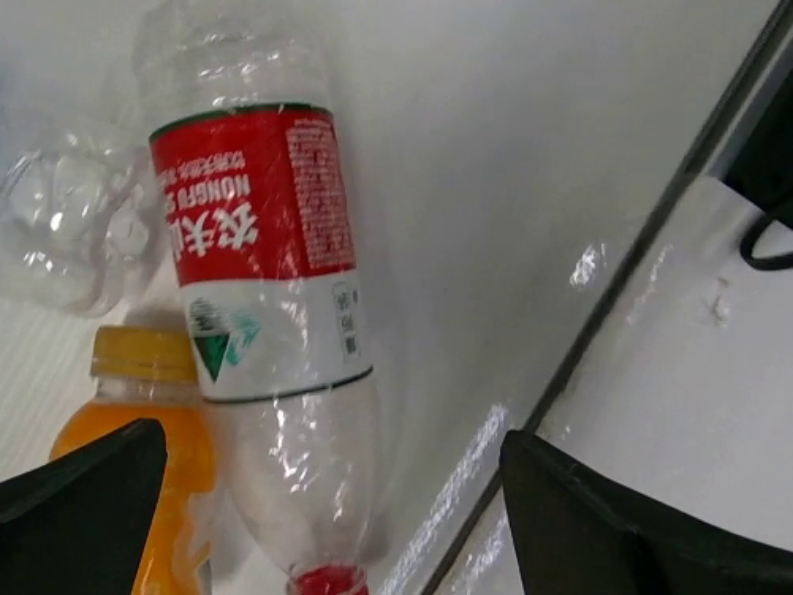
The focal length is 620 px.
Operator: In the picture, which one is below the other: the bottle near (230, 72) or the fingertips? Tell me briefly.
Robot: The fingertips appear below the bottle near (230, 72) in the picture.
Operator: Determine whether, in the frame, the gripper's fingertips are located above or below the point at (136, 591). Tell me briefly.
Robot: In the frame, the gripper's fingertips are above the point at (136, 591).
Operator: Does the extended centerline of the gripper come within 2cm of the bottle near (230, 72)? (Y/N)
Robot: N
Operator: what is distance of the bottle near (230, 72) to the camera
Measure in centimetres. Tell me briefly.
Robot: Around 19.0cm.
